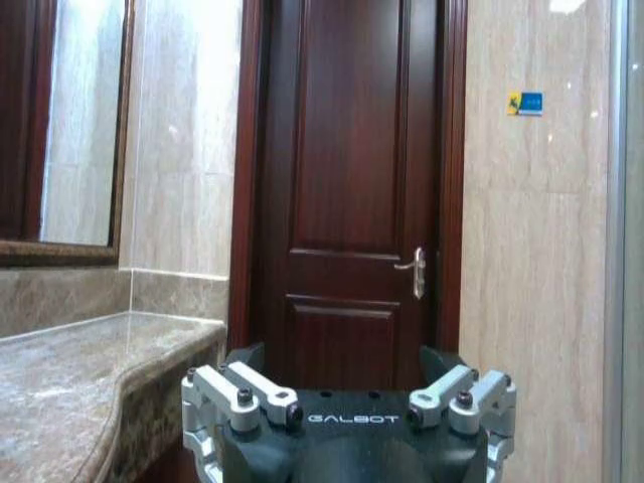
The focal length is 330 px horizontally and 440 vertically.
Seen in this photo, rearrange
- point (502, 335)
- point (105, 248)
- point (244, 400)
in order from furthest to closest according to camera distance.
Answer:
1. point (502, 335)
2. point (105, 248)
3. point (244, 400)

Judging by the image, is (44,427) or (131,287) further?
(131,287)

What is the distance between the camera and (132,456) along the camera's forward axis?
0.691m

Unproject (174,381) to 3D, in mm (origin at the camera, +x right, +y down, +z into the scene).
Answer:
(-401, 266, 853)

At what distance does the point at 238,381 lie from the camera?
6.03 inches

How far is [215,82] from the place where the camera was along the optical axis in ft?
4.028

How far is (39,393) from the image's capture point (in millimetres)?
499

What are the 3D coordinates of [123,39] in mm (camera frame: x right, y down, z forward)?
(-701, -533, 1112)

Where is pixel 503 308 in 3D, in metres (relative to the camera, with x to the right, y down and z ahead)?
(0.614, 0.161, 1.135)

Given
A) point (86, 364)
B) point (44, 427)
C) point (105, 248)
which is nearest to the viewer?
point (44, 427)

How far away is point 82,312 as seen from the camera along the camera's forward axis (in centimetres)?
96.7

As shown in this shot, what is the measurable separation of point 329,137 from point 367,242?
347 millimetres

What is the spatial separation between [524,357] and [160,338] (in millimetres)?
1164

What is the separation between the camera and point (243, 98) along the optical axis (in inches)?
47.15

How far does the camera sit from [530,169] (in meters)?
1.159

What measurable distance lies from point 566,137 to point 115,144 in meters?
1.564

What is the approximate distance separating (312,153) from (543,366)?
1.011m

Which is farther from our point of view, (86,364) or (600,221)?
(600,221)

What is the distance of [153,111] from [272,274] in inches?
25.44

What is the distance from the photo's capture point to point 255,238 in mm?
1219

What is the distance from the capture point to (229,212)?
1202 millimetres

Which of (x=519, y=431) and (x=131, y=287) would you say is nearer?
(x=519, y=431)

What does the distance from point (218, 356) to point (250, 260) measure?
27.6cm
